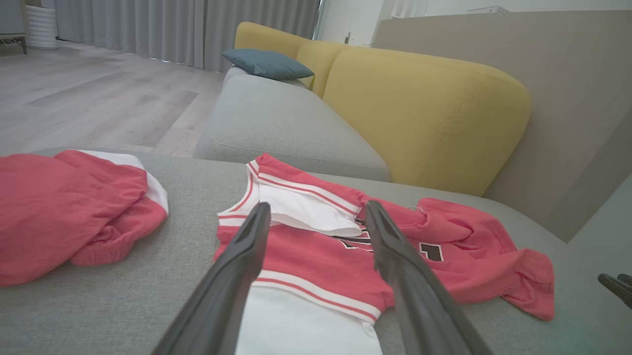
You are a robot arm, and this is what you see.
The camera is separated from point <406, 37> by 1346 millimeters.
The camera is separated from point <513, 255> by 298 millimeters.
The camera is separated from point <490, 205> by 596 millimeters.
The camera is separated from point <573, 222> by 703 millimeters.
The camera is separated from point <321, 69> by 1649 millimeters.
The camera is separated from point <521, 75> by 749 millimeters.
